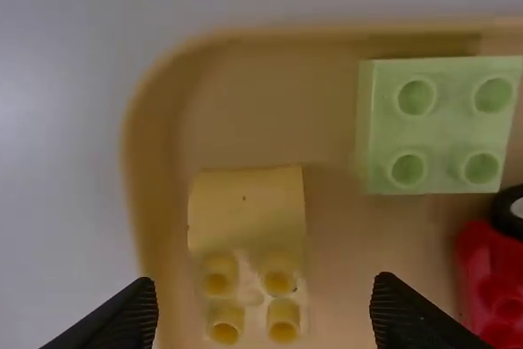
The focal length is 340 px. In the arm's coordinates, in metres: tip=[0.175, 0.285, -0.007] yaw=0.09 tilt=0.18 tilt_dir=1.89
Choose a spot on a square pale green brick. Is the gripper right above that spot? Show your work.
Square pale green brick: at (443, 127)
Spot straight below the gripper: (265, 294)
Offset right in the picture ~ 0.041 m
Offset up in the picture ~ 0.046 m
Picture right, in the arm's axes = (cos(yaw), sin(yaw)) = (cos(0.09), sin(0.09)) = (0.996, 0.090)
Picture up, in the arm's axes = (-sin(yaw), cos(yaw)) = (-0.090, 0.996)
Move = offset right * picture right + offset up * picture up = 0.041 * (0.996, 0.090) + 0.046 * (-0.090, 0.996) = (0.037, 0.050) m
New position = tip + move = (0.175, 0.285) + (0.037, 0.050) = (0.212, 0.335) m
Distance to move = sqrt(0.037**2 + 0.050**2) = 0.062 m
Lined up (within 0.02 m)? 0.062 >= 0.02, so no
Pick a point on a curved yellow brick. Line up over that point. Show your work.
Curved yellow brick: at (246, 209)
Spot straight below the gripper: (265, 294)
Offset right in the picture ~ -0.005 m
Offset up in the picture ~ 0.024 m
Picture right, in the arm's axes = (cos(yaw), sin(yaw)) = (cos(0.09), sin(0.09)) = (0.996, 0.090)
Picture up, in the arm's axes = (-sin(yaw), cos(yaw)) = (-0.090, 0.996)
Move = offset right * picture right + offset up * picture up = -0.005 * (0.996, 0.090) + 0.024 * (-0.090, 0.996) = (-0.007, 0.023) m
New position = tip + move = (0.175, 0.285) + (-0.007, 0.023) = (0.168, 0.308) m
Distance to move = sqrt((-0.007)**2 + 0.023**2) = 0.024 m
Lined up before moving (within 0.02 m)? 0.024 >= 0.02, so no
